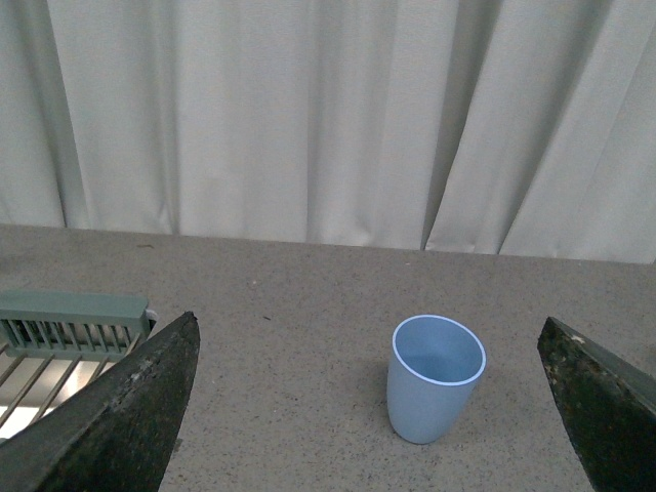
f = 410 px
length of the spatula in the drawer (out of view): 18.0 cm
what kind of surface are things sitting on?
a speckled grey-brown surface
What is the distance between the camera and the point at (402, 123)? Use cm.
about 56.3 cm
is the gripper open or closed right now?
it's open, with a wide gap between the two dark fingers.
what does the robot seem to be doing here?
it looks like it's getting ready to pick up the light blue cup, maybe to put it in the rack.
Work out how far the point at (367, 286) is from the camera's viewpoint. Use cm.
about 58.1 cm
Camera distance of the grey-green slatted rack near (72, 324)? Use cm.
about 46.7 cm
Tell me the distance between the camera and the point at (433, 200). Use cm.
about 63.9 cm
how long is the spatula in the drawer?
the spatula in the drawer is 18.0 cm long.
